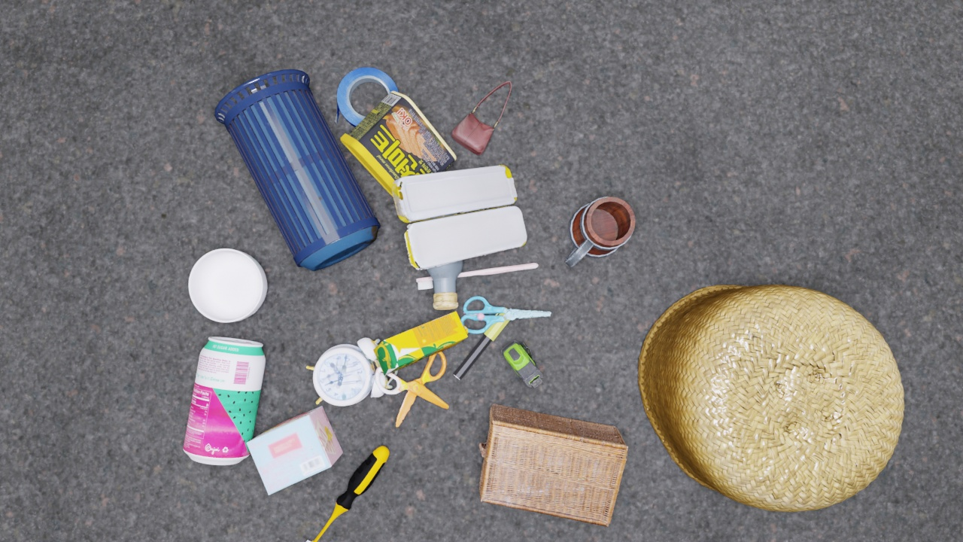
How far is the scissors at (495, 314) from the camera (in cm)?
99.8
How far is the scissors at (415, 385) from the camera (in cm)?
98.9
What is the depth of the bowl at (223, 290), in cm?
98.9
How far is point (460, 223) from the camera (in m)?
0.95
